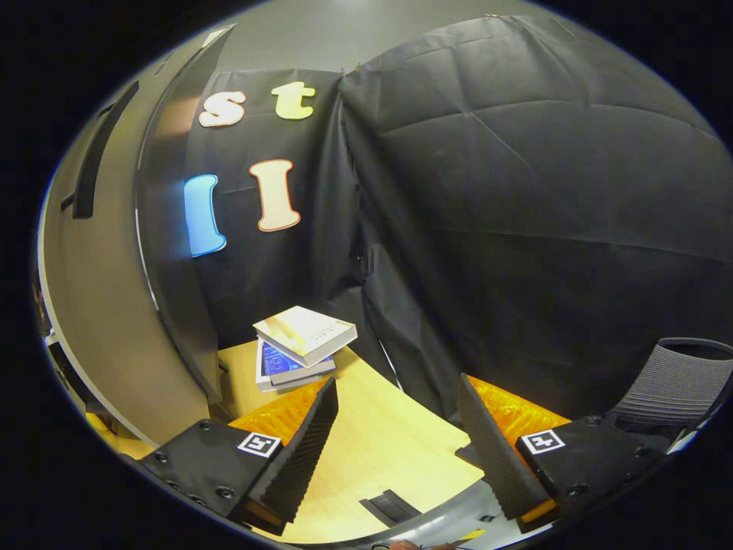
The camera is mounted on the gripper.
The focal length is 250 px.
**Question:** Work out how far the wooden desk @ 379,451 is from the camera's viewpoint. A rough figure will do. Answer in a sentence.
**Answer:** The depth is 325 mm.

**Question:** Work out how far the spot at 390,364 is from the camera's viewpoint. A rough figure will do. Answer in a sentence.
**Answer:** The depth is 1014 mm.

**Question:** Work out how far the spot at 364,321 is from the camera's viewpoint. A rough figure will do. Answer in a sentence.
**Answer:** The depth is 1009 mm.

